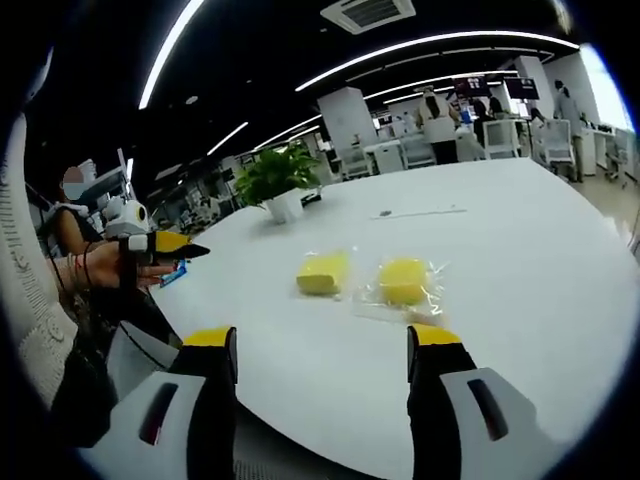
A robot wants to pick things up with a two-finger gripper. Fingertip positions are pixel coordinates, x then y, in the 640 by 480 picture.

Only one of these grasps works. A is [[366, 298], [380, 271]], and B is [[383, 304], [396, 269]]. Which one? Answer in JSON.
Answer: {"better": "B", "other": "misses"}

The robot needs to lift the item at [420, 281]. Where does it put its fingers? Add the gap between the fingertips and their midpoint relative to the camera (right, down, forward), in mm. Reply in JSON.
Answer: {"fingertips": [[378, 291], [431, 280]], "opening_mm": 90, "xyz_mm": [136, 80, 317]}

